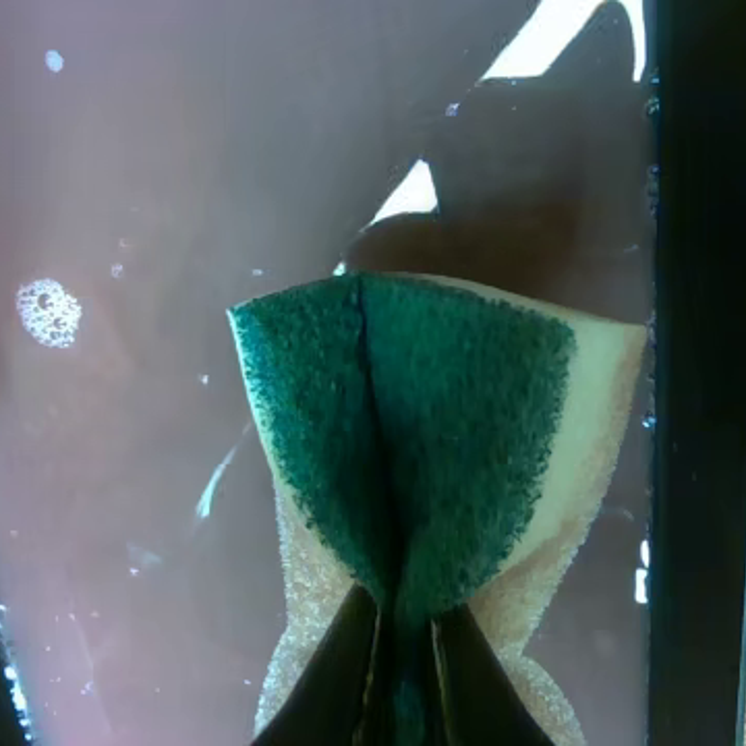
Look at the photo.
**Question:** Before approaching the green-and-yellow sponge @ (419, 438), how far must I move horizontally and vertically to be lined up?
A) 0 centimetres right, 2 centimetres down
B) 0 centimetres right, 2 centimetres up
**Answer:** B

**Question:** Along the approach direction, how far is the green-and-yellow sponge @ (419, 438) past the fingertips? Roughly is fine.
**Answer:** 1 centimetre

